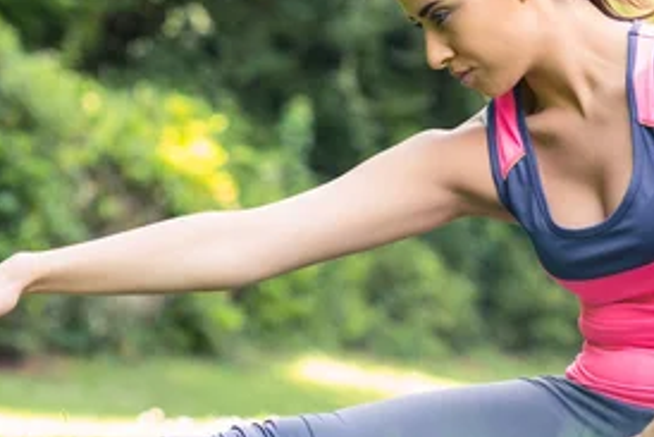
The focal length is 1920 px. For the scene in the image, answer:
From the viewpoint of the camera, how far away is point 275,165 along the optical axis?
16.5m

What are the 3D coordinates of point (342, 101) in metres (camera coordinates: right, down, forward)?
(0.16, -1.19, 19.46)

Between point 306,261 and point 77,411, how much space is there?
5.89 metres

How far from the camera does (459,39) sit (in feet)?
13.7

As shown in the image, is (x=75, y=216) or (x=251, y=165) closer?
(x=75, y=216)

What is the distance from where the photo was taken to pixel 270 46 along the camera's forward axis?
19743 millimetres

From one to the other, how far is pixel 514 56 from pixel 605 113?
26cm

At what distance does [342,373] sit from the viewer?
50.5 ft

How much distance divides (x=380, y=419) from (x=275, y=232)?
500 mm

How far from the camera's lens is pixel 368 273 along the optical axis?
61.1 feet

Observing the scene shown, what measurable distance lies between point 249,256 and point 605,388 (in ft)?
2.86

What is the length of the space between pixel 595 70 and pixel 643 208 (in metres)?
0.35

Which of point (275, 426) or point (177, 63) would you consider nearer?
point (275, 426)

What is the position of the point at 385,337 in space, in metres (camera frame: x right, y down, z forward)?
(0.55, 1.13, 18.16)

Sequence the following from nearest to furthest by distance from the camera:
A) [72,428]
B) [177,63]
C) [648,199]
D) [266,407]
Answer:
[648,199] → [72,428] → [266,407] → [177,63]

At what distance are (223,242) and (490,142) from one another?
67cm

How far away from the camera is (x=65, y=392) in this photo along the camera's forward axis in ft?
37.9

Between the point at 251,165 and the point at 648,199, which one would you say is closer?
the point at 648,199

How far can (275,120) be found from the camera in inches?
793

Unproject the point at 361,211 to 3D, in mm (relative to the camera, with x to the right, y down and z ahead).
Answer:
(83, -17, 4594)

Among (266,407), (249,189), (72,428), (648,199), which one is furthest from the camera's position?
(249,189)

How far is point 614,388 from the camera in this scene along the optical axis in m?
4.38

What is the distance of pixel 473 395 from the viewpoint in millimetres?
4437
